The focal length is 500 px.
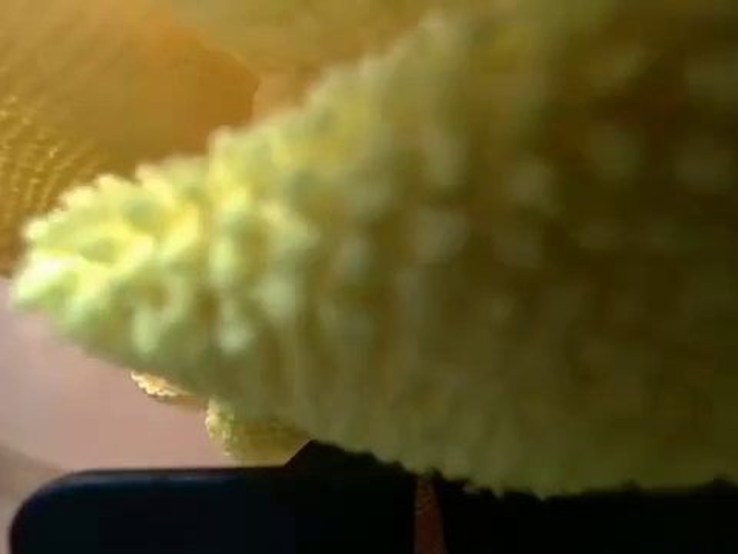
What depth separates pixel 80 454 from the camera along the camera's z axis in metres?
0.16

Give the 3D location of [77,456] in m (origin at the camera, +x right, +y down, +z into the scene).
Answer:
(-0.095, 0.059, 0.163)

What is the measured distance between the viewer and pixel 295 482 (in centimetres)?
3.7

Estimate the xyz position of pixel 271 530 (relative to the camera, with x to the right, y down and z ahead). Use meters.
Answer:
(-0.007, 0.018, 0.036)

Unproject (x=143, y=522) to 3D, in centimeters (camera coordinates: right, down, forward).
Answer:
(-1.6, 1.8, 3.6)

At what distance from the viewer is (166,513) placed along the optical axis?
35 millimetres

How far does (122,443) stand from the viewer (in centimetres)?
15.9

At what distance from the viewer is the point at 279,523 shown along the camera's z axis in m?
0.04

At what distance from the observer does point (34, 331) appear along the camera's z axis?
0.15 m

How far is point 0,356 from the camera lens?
15.2 cm

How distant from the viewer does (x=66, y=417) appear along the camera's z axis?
0.16m

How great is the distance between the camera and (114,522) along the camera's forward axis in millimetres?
36
